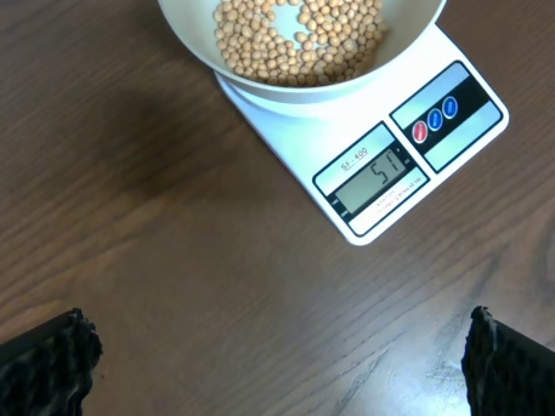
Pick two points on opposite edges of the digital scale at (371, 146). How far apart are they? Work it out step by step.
Physical size ≈ 15.4 cm
Edge pixels: (286, 165), (443, 33)
Apparent size = √((443 - 286)² + (165 - 33)²) = 205 px
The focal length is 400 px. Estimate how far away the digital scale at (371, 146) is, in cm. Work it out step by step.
Depth = focal length × physical size / apparent size = 400 × 15.4 / 205 = 30.0 cm
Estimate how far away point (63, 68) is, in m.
0.32
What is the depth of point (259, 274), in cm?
29.7
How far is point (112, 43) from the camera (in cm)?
32.5
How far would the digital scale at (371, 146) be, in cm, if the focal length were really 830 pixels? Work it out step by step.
Depth = focal length × physical size / apparent size = 830 × 15.4 / 205 = 62.4 cm
